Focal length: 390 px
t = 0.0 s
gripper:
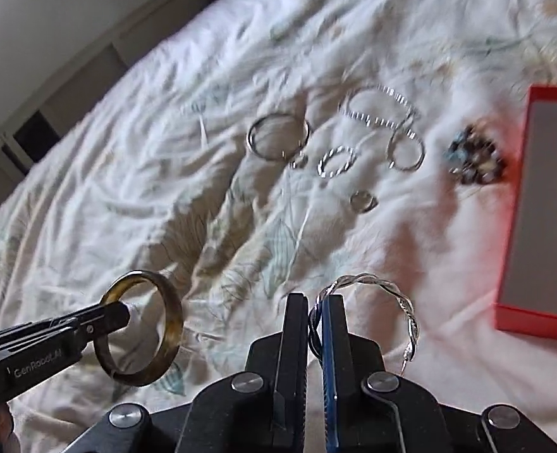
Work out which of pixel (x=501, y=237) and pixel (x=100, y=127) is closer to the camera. Pixel (x=501, y=237).
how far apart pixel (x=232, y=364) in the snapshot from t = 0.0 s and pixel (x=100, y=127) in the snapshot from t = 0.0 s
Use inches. 24.5 inches.
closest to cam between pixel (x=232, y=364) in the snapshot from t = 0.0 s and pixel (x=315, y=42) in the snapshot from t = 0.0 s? Pixel (x=232, y=364) in the snapshot from t = 0.0 s.
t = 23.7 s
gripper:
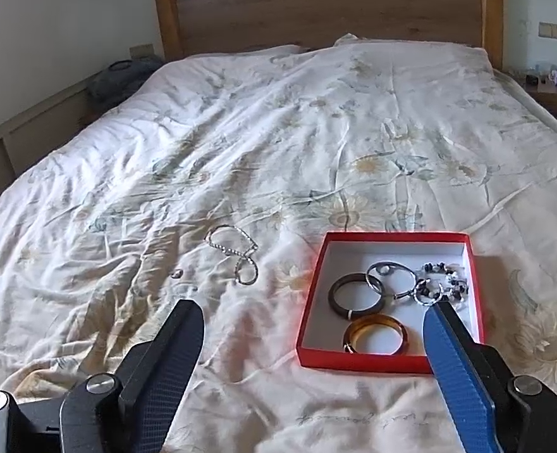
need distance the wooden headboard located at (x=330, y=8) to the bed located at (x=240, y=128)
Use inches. 43.6 inches.
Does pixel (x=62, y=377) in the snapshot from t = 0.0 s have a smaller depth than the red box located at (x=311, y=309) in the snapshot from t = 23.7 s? Yes.
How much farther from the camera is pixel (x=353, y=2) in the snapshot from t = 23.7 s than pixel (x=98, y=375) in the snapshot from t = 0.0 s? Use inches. 55.1 inches.
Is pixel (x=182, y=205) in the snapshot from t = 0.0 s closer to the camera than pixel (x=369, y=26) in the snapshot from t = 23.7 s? Yes.
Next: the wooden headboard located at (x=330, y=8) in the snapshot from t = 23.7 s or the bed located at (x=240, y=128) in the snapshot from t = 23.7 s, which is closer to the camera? The bed.
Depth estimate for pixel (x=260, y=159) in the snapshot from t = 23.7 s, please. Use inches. 34.0 inches.
